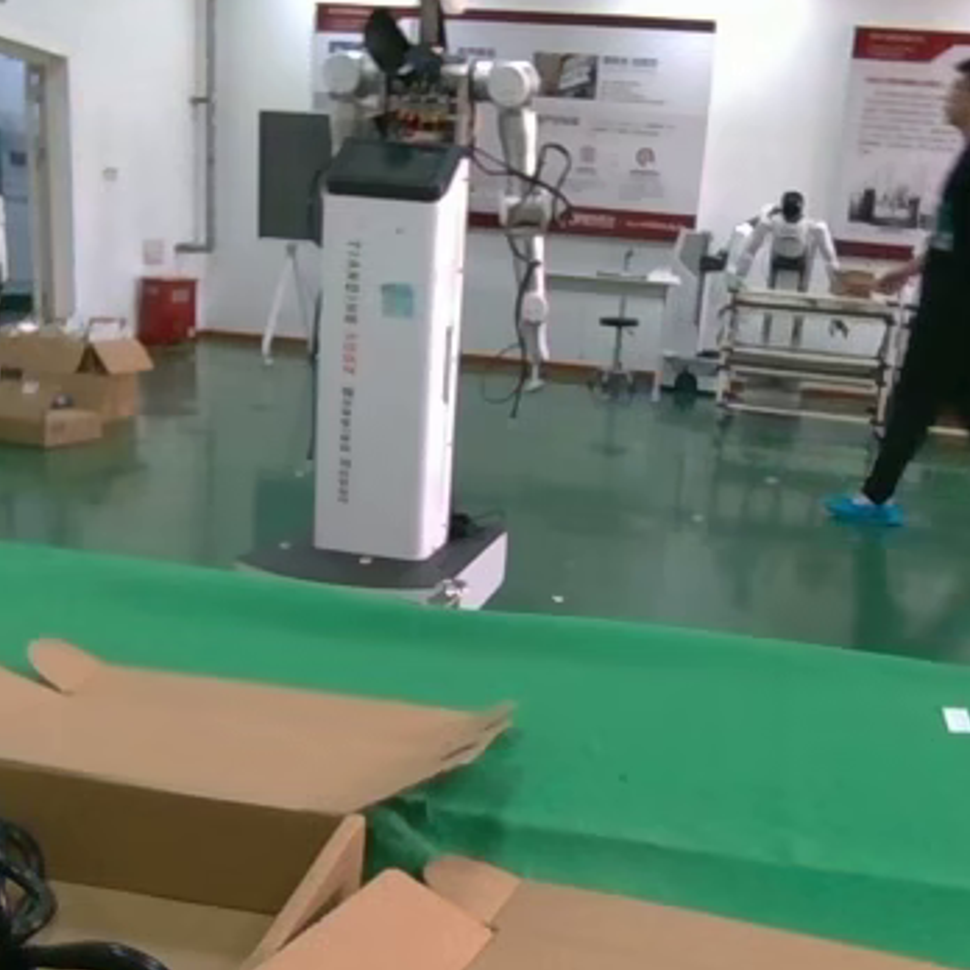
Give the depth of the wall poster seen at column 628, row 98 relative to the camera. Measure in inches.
Approx. 259.4 inches
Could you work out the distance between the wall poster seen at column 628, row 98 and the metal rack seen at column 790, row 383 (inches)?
Approx. 78.1 inches
